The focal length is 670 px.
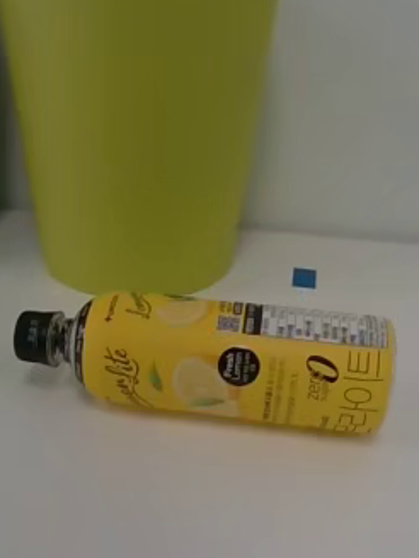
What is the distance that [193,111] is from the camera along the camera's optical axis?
1.493 feet

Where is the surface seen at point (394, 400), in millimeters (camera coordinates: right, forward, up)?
(112, 404, -74)

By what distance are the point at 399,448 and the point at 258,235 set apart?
318mm

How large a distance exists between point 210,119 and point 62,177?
10.9 centimetres

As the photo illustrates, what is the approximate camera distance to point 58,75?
0.442 metres

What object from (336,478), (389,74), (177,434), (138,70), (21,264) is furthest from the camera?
(389,74)

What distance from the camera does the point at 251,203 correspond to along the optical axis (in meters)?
0.661

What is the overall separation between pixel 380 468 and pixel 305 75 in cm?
37.8

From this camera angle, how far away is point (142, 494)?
1.033 feet

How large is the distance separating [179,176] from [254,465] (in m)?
0.218

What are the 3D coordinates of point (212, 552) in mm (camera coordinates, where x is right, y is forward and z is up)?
(1, 283, -121)

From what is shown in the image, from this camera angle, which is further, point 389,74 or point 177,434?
point 389,74

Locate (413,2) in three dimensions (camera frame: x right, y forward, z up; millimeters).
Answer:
(162, 580, 218)

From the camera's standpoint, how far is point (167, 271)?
505 mm

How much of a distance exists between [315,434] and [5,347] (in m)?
0.209

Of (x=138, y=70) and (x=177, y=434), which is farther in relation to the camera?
(x=138, y=70)

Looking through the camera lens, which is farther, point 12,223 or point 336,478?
point 12,223

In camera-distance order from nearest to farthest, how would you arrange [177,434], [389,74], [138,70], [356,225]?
[177,434]
[138,70]
[389,74]
[356,225]

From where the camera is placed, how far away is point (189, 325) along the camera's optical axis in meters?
0.350

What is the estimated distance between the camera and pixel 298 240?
637 millimetres

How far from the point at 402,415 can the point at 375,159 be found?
0.309 m

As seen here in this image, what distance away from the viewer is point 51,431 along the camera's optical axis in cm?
35.6

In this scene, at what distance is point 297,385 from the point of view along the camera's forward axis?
0.340m
